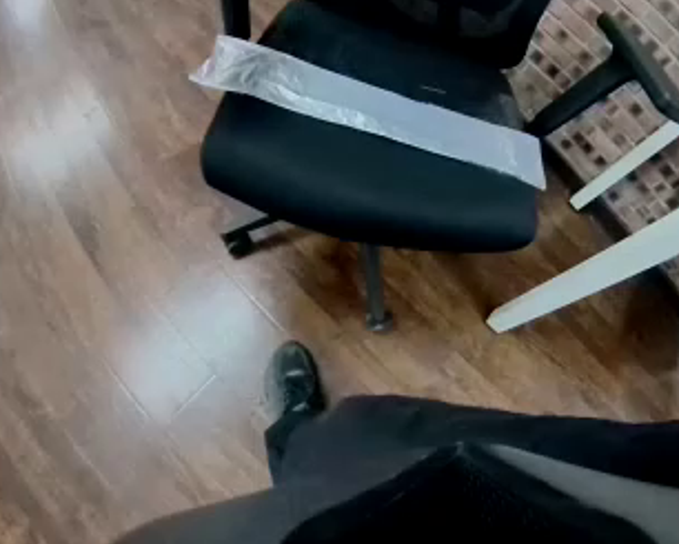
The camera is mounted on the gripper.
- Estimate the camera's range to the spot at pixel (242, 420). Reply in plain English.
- Along the camera's viewing axis, the spot at pixel (242, 420) is 71.7 cm out.
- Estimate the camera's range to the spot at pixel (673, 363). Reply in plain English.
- Along the camera's viewing axis, the spot at pixel (673, 363) is 91.5 cm out.
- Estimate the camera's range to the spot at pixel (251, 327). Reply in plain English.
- Along the camera's viewing axis, the spot at pixel (251, 327) is 78.7 cm out.
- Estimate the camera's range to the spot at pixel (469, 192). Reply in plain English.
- Along the camera's viewing axis, the spot at pixel (469, 192) is 43.3 cm out.
